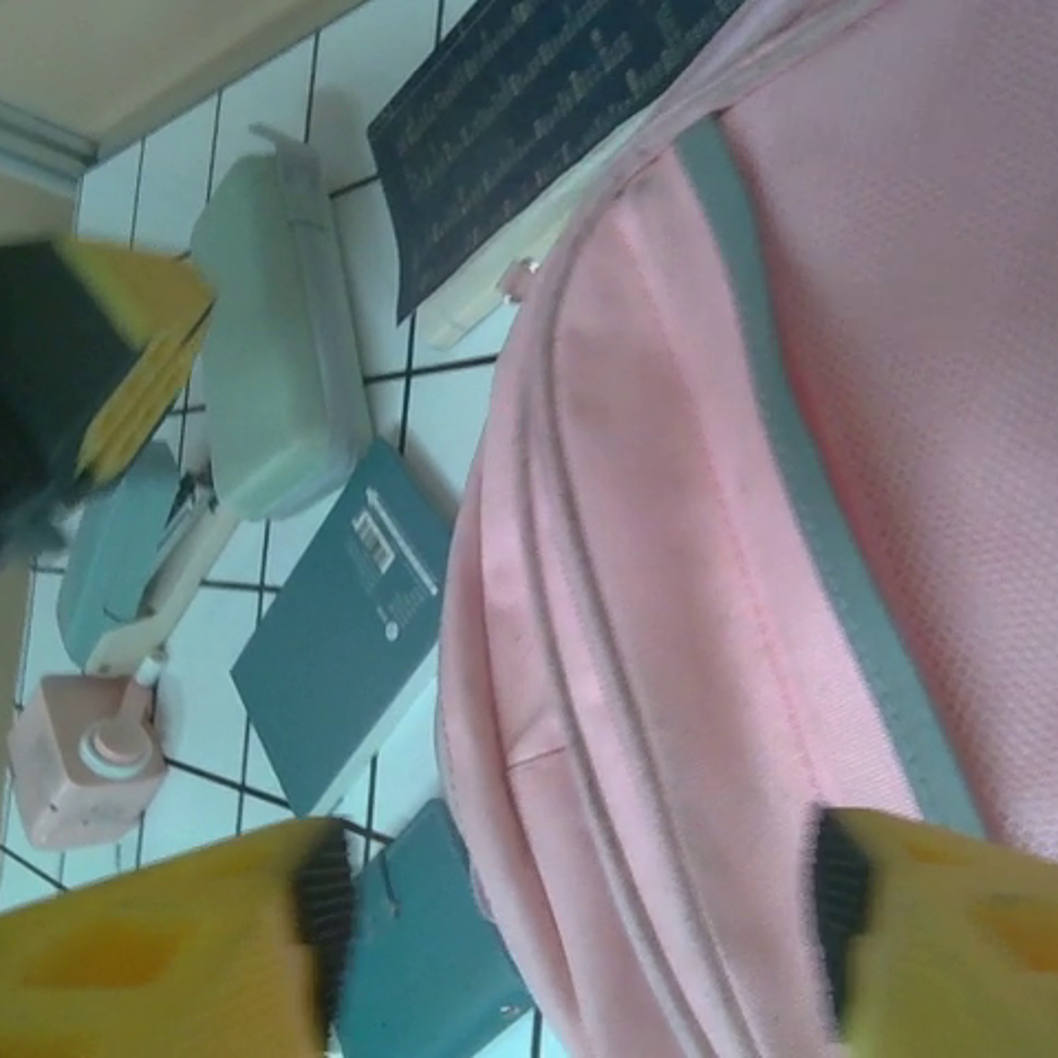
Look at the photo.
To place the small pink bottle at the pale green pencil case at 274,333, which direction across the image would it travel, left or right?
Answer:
right
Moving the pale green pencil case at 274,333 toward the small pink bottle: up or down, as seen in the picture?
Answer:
down
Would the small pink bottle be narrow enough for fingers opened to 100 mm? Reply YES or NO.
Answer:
YES
